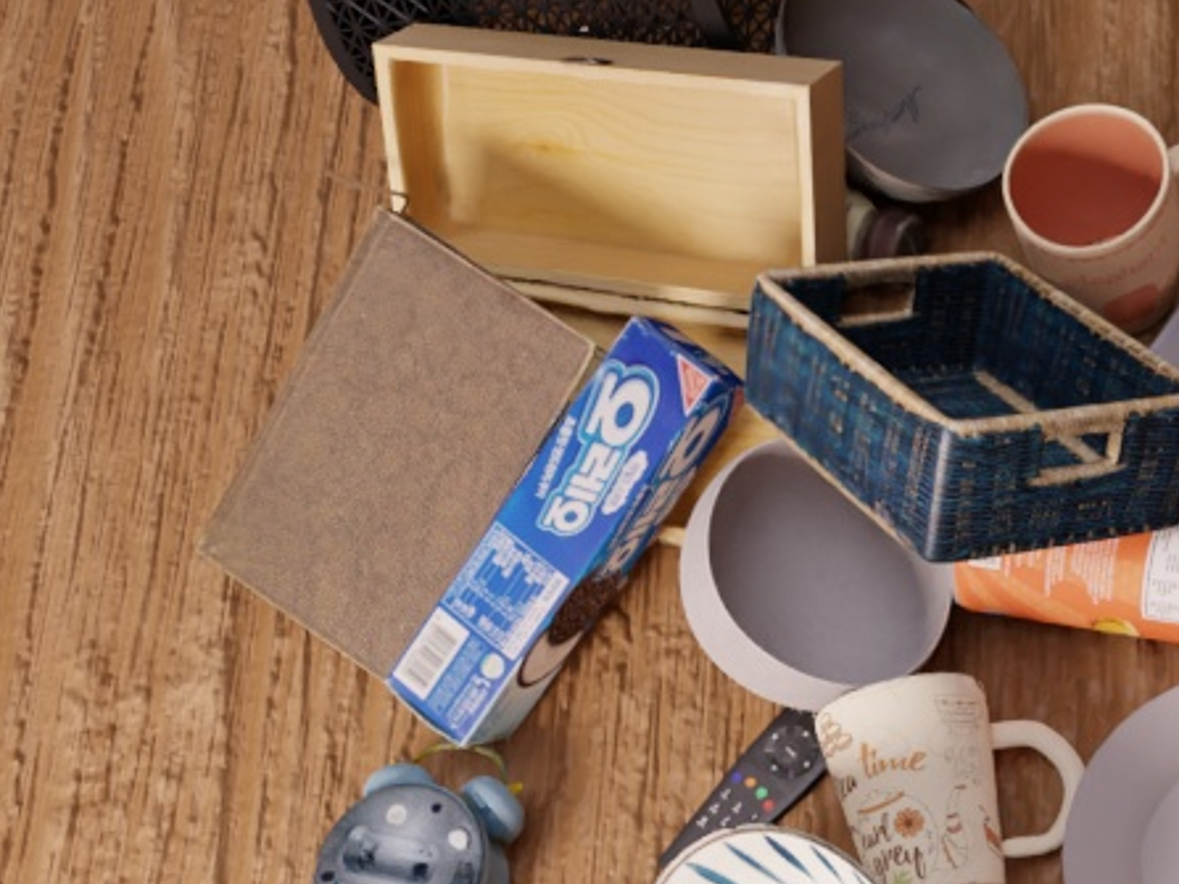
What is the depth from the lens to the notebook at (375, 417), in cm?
124.7
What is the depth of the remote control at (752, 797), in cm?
117.7
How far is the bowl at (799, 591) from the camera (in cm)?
116.9
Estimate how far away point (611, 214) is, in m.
1.21
